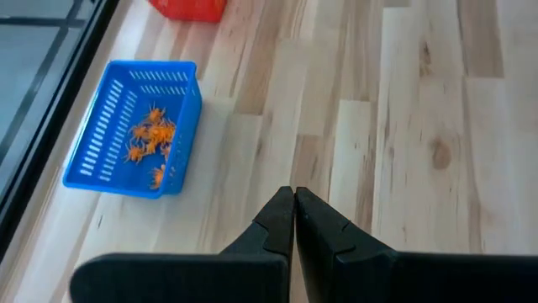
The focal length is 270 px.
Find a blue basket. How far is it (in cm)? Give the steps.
Position in the image: (92, 134)
Edge pixels: (88, 114), (194, 140)
Size in the image = sqrt((194 - 88)**2 + (140 - 114)**2) = 109 px
Actual size ~ 11.7 cm
Depth = focal length * actual size / size in the image = 270 * 11.7 / 109 = 29.0 cm
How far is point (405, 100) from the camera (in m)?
0.310
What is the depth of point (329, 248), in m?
0.063
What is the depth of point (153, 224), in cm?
30.5
